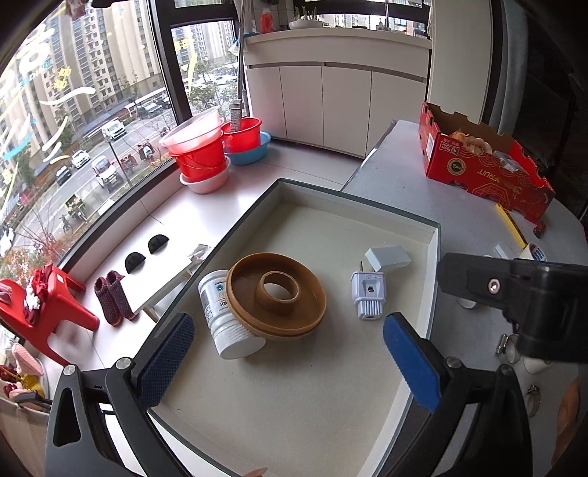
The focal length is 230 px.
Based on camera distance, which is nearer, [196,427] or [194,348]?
[196,427]

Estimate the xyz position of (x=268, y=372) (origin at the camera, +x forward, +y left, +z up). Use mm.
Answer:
(166, 17, -101)

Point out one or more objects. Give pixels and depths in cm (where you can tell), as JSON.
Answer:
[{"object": "shallow tray", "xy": [434, 250], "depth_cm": 20.4}, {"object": "smooth brown plastic ring", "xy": [276, 295]}, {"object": "pale matt plastic plug", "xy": [368, 295], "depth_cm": 18.5}, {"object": "glossy white plastic bottle", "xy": [224, 316], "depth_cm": 16.0}]

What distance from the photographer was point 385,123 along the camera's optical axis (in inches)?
39.19

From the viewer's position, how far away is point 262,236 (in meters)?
0.262

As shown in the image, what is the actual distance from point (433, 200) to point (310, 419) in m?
0.327

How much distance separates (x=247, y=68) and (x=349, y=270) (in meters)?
1.603

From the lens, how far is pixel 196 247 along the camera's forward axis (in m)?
1.003

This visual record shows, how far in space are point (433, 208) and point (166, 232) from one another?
3.915ft

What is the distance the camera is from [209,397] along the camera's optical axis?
0.153 m

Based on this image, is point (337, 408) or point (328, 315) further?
point (328, 315)

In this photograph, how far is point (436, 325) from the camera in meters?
0.178

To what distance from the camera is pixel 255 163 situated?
1.413 meters

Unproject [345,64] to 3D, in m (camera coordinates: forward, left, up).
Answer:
(0.851, -0.295, 0.970)

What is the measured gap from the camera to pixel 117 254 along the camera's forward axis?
103.6cm

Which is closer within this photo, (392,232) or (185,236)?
(392,232)

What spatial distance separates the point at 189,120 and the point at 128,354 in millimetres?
1244

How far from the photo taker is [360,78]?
871 mm
